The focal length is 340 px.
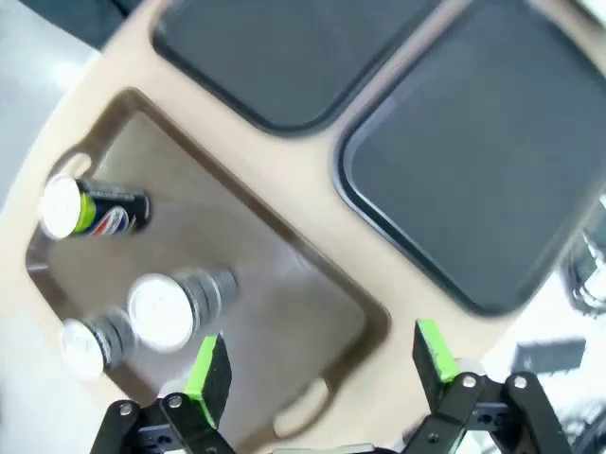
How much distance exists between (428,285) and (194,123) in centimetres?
29.3

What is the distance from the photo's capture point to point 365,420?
340 millimetres

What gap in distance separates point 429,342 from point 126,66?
42.5 centimetres

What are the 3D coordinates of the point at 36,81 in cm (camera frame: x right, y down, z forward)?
(-49.7, -28.0, 45.5)

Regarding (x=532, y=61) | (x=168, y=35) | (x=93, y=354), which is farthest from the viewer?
(x=168, y=35)

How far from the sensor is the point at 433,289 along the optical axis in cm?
32.2

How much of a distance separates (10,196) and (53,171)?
0.502ft

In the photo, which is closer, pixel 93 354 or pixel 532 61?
pixel 93 354

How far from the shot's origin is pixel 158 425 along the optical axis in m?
0.084

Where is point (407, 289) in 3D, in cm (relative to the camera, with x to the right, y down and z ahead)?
(10.3, 5.7, 32.5)

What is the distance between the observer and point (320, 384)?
33.3 cm

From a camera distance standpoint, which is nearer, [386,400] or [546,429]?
[546,429]

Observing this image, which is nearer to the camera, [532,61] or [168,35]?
[532,61]

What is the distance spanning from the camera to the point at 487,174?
30.8 centimetres

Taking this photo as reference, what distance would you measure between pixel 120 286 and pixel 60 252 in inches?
4.33

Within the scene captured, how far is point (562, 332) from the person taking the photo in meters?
0.447

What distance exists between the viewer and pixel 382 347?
13.02 inches

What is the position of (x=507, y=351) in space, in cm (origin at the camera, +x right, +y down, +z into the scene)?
(32.8, 19.2, 46.0)

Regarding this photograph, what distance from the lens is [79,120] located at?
358mm

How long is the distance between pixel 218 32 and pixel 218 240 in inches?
9.14

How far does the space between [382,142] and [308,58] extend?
0.116 meters

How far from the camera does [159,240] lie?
34.7 cm

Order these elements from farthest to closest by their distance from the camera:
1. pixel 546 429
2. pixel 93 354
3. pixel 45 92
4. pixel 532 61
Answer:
1. pixel 45 92
2. pixel 532 61
3. pixel 93 354
4. pixel 546 429
